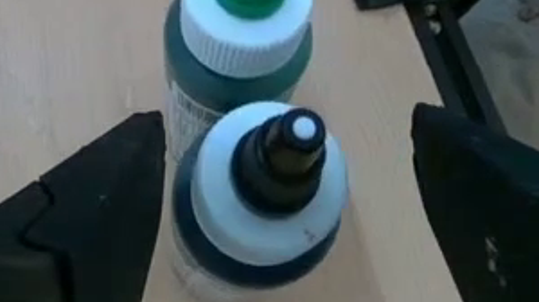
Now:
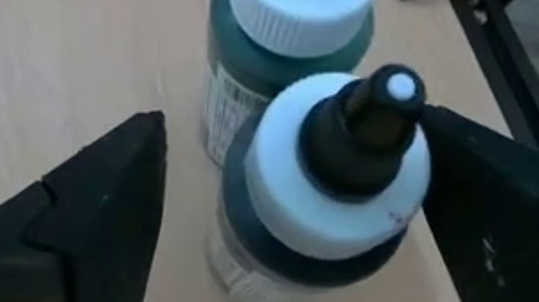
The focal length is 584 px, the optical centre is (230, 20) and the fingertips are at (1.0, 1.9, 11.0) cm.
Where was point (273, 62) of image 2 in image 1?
[219, 80]
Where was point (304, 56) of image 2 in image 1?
[245, 76]
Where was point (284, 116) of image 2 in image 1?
[218, 136]
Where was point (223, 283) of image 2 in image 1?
[181, 278]
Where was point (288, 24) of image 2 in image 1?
[228, 49]
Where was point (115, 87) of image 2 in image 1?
[88, 93]
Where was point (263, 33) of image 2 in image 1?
[207, 56]
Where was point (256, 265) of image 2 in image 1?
[198, 269]
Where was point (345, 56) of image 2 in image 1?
[284, 75]
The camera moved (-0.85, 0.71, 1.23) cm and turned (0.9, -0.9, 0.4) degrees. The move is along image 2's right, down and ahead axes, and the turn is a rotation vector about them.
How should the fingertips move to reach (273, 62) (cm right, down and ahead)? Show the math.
In image 1: (219, 80)
Lens distortion: small
With the camera's turn undone = (219, 80) rotated by (-0.9, 0.9, -0.4) degrees = (229, 89)
Parallax in x = 229 − 273 = -44 px
Pixels from centre = 229 − 230 = -1 px
Depth = (focal length × move right − pixels from centre × move ahead) ÷ parallax = (584 × (-0.85) − (-1) × 1.23) ÷ (-44) = (-496.4 − (-1.23)) ÷ (-44) = -495.17 ÷ (-44) = 11.3 cm
Right of the camera = (x − centre x) × depth ÷ focal length = (273 − 230) × 11.3 ÷ 584 = 0.8 cm
Down from the camera = (y − centre y) × depth ÷ focal length = (62 − 20) × 11.3 ÷ 584 = 0.8 cm
Offset = (right, down, depth) − fingertips = (0.8, 0.8, 11.3) − (1.0, 1.9, 11.0) = (-0.2, -1.1, 0.3) cm
Would closing now pinch that exact spot? maybe
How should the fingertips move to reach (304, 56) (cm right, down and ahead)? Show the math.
In image 1: (245, 76)
Lens distortion: small
With the camera's turn undone = (245, 76) rotated by (-0.9, 0.9, -0.4) degrees = (255, 85)
Parallax in x = 255 − 304 = -49 px
Pixels from centre = 255 − 230 = 25 px
Depth = (focal length × move right − pixels from centre × move ahead) ÷ parallax = (584 × (-0.85) − 25 × 1.23) ÷ (-49) = (-496.4 − 30.75) ÷ (-49) = -527.15 ÷ (-49) = 10.8 cm
Right of the camera = (x − centre x) × depth ÷ focal length = (304 − 230) × 10.8 ÷ 584 = 1.4 cm
Down from the camera = (y − centre y) × depth ÷ focal length = (56 − 20) × 10.8 ÷ 584 = 0.7 cm
Offset = (right, down, depth) − fingertips = (1.4, 0.7, 10.8) − (1.0, 1.9, 11.0) = (0.4, -1.2, -0.2) cm
Would closing now pinch that exact spot? maybe
